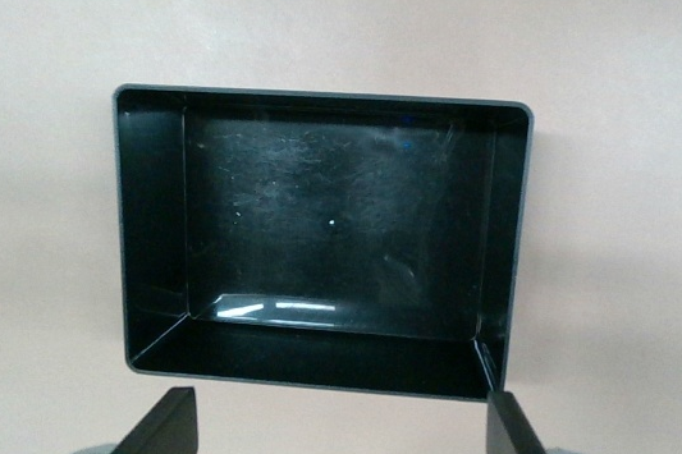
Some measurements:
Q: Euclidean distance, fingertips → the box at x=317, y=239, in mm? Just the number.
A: 337
